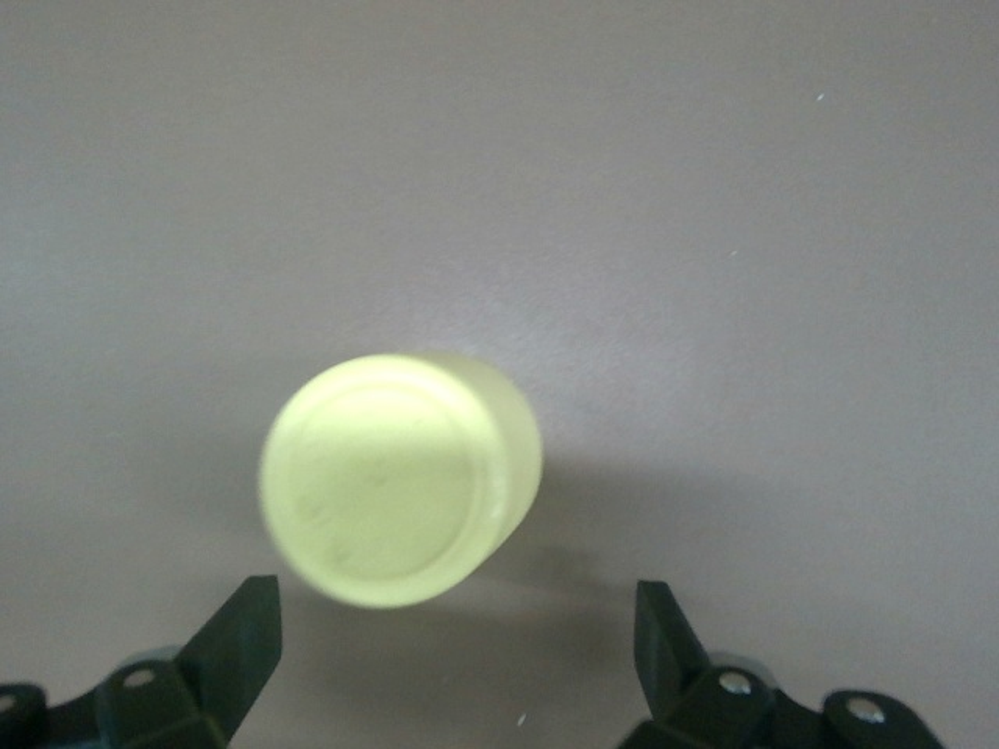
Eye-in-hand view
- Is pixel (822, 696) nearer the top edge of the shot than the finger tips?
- no
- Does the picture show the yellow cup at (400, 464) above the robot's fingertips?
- yes
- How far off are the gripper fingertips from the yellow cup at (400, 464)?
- 5.4 cm
